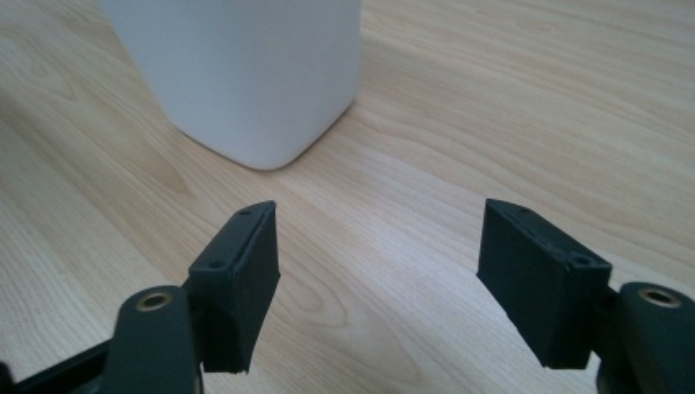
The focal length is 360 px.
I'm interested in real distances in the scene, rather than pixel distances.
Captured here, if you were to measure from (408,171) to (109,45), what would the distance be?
0.948 ft

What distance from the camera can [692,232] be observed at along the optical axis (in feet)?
0.581

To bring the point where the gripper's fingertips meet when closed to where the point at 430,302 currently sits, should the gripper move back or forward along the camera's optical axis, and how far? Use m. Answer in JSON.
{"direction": "forward", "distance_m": 0.047}

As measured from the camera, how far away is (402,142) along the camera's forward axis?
222 mm

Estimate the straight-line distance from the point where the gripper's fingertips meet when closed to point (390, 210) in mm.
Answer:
80

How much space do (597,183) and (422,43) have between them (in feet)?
0.562

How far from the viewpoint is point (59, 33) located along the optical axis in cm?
32.5

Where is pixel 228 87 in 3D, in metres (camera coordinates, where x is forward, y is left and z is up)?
(0.162, 0.054, 0.050)

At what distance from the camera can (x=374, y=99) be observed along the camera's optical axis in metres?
0.249

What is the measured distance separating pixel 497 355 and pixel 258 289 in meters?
0.114

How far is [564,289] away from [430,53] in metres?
0.255

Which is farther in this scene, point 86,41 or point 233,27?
point 86,41

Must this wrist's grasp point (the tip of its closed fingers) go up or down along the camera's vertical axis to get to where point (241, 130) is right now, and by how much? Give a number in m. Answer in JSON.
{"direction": "up", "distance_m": 0.040}

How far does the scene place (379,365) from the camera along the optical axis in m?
0.145

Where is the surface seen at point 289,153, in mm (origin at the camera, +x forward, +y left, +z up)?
(204, 33, 25)

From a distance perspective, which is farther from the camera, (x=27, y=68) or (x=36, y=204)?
(x=27, y=68)

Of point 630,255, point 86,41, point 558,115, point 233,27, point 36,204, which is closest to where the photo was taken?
point 233,27

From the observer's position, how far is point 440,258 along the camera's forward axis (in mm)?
173

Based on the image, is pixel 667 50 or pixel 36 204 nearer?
pixel 36 204

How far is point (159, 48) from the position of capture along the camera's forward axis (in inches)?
6.60

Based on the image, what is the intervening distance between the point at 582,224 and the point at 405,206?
0.297ft

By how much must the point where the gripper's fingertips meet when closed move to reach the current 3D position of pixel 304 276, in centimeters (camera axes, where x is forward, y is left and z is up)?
(5.7, 2.9, -3.1)

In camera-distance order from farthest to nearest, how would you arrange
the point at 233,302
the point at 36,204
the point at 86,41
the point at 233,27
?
the point at 86,41
the point at 36,204
the point at 233,27
the point at 233,302

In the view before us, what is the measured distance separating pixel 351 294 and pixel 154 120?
184 mm

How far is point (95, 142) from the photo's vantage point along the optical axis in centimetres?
23.3

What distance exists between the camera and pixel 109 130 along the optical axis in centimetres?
23.9

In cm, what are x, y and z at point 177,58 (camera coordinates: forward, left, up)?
(16.4, 7.8, 6.4)
